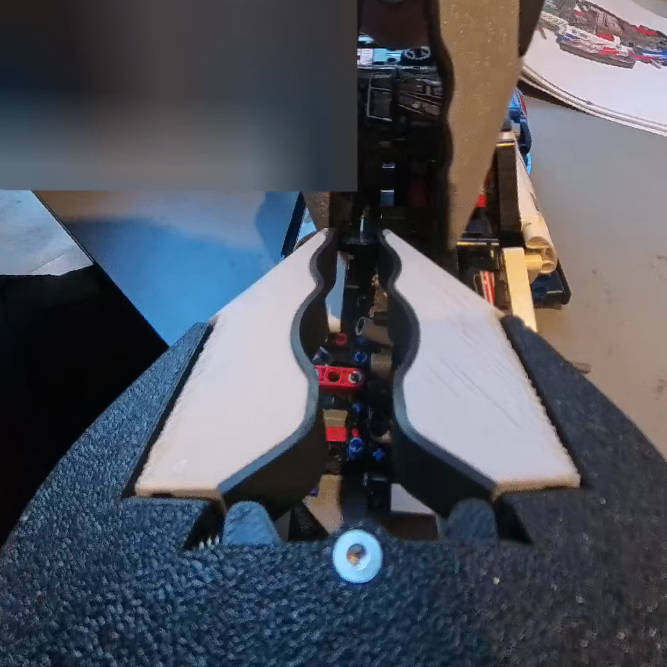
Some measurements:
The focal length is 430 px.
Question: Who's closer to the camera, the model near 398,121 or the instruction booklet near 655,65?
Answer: the model

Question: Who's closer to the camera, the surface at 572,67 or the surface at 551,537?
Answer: the surface at 551,537

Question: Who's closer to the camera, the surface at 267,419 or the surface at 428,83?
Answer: the surface at 267,419

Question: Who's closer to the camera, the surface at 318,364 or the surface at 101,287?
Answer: the surface at 318,364

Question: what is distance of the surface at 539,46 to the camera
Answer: about 30.7 cm

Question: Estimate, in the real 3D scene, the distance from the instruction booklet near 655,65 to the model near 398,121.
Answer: about 30.1 cm

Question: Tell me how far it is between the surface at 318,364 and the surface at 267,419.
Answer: about 8.1 cm

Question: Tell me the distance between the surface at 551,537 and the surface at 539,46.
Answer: about 38.1 cm

